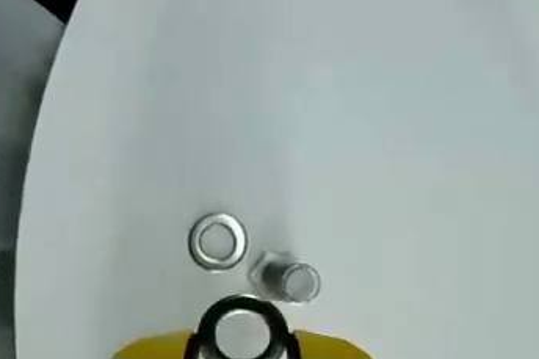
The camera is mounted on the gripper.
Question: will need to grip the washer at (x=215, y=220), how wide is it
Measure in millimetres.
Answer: 36 mm.

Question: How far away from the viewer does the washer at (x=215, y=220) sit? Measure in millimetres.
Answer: 209 mm.

